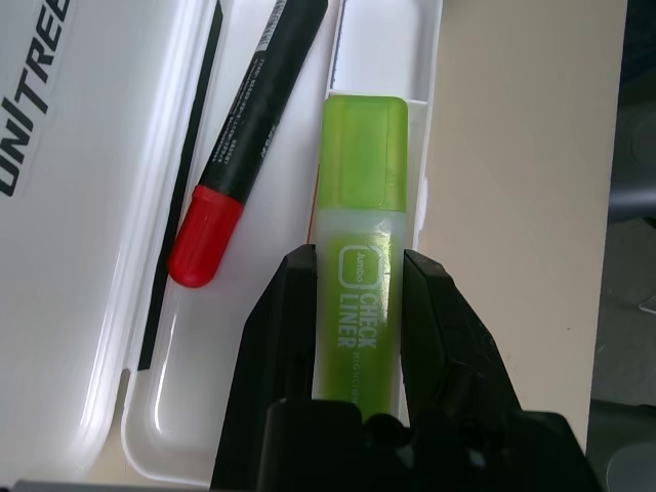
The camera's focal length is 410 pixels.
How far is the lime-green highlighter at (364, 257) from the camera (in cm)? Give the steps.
Physical size ≈ 2.3 cm
Endpoints: (317, 255), (402, 259)
Size in the image = √((402 − 317)² + (259 − 255)²) = 85 px
Depth = focal length × physical size / size in the image = 410 × 2.3 / 85 = 11.1 cm
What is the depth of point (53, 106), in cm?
10.1
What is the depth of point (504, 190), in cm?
15.0
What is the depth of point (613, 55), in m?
0.159
